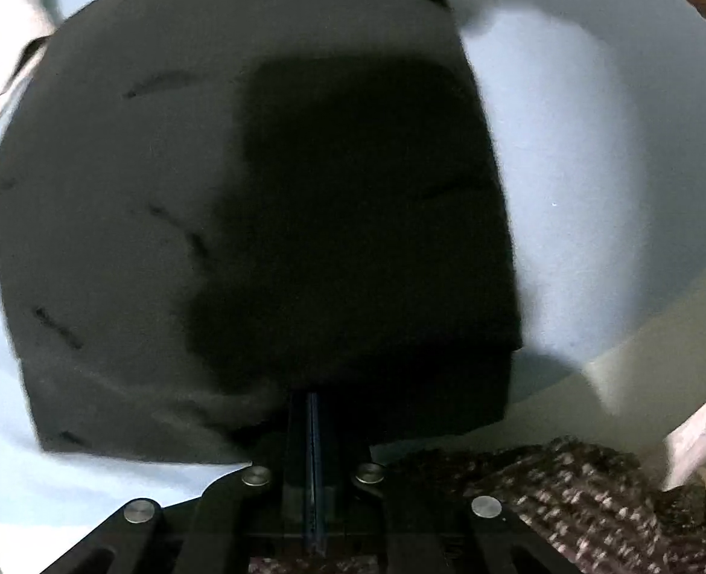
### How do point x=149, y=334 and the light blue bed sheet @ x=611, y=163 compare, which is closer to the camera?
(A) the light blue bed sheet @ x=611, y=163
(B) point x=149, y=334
B

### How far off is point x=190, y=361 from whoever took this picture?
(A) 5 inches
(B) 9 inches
A

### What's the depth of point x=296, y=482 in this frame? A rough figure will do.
3 inches.

